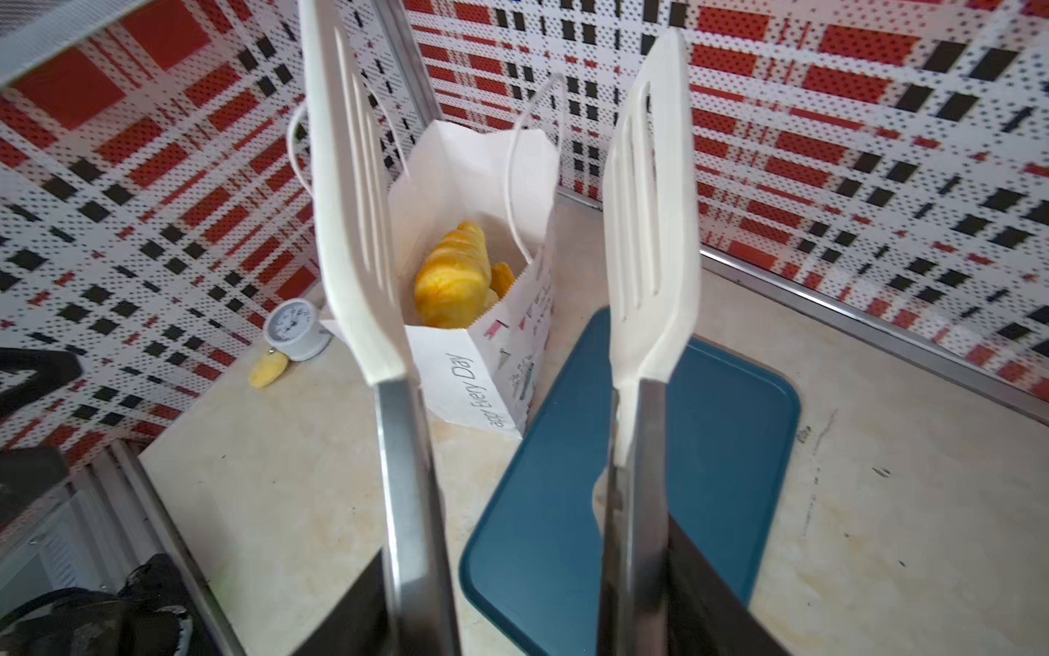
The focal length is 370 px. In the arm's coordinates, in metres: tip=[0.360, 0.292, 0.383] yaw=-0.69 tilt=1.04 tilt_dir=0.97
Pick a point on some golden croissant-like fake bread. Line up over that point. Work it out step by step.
Golden croissant-like fake bread: pixel (453, 279)
Going straight down, the gripper lands at: (579, 561)
Gap right in the picture ≈ -0.086 m
Gap up in the picture ≈ 0.194 m
Picture right, in the arm's axes = (cos(yaw), sin(yaw)) = (cos(-0.69), sin(-0.69)) = (0.771, -0.637)
Picture up, in the arm's axes = (-sin(yaw), cos(yaw)) = (0.637, 0.771)
Move = gap right · picture right + gap up · picture up = -0.086 · (0.771, -0.637) + 0.194 · (0.637, 0.771) = (0.057, 0.204) m
Goal = tip + move = (0.360, 0.292) + (0.057, 0.204) = (0.417, 0.496) m
Length of the move = √(0.057² + 0.204²) = 0.212 m
Lined up already (within 0.02 m)? 0.212 ≥ 0.02, so no
